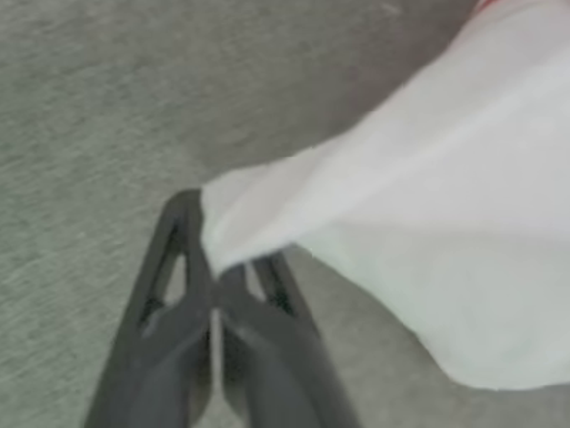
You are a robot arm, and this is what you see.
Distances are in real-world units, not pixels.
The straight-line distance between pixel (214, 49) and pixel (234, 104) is 0.013 metres.
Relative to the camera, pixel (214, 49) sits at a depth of 0.155 metres.
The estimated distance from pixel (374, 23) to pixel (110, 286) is 0.086 metres.
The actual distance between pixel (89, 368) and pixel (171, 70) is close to 0.070 metres.
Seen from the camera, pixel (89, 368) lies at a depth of 0.163 metres.
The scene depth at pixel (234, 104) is 0.159 metres.
